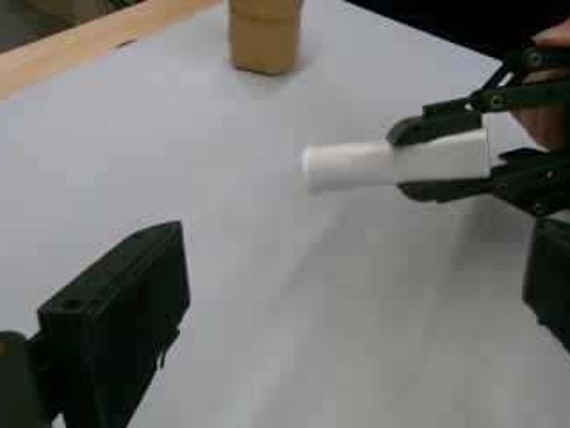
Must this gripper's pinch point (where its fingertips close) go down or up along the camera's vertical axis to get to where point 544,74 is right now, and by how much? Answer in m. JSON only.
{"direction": "up", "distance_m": 0.070}

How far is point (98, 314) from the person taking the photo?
63 mm

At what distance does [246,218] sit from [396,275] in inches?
4.25

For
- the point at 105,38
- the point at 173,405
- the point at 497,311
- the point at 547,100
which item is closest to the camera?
the point at 547,100

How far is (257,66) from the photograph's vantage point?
0.374 m

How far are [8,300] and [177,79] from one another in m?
0.231

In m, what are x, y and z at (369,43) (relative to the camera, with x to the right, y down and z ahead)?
(0.101, -0.202, 0.448)

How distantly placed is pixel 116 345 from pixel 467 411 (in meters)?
0.200

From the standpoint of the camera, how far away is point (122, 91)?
345 millimetres

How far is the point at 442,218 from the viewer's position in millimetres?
284

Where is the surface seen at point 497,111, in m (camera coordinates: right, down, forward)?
(0.095, -0.046, 0.165)

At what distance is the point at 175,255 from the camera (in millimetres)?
88

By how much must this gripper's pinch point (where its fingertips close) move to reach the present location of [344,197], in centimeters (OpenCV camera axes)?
(2.6, -1.9, 17.8)

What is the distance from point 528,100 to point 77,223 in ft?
0.862

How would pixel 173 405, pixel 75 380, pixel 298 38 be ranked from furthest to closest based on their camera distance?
pixel 298 38
pixel 173 405
pixel 75 380

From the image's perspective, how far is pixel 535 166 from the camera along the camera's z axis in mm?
173

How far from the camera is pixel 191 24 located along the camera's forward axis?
43.5cm

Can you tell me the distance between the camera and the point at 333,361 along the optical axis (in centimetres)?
21.1

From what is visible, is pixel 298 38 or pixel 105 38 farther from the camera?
pixel 105 38

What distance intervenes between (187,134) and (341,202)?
0.446 ft

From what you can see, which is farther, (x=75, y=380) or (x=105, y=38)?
(x=105, y=38)

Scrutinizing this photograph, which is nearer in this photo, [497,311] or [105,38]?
[497,311]

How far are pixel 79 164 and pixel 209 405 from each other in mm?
194

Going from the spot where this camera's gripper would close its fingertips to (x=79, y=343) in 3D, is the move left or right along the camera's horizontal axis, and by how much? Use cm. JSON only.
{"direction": "left", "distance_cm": 5.1}

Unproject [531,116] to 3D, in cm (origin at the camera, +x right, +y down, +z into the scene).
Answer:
(13.7, -5.4, 20.3)

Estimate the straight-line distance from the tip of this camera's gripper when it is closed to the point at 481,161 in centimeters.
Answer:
9.1

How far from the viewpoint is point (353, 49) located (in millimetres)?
436
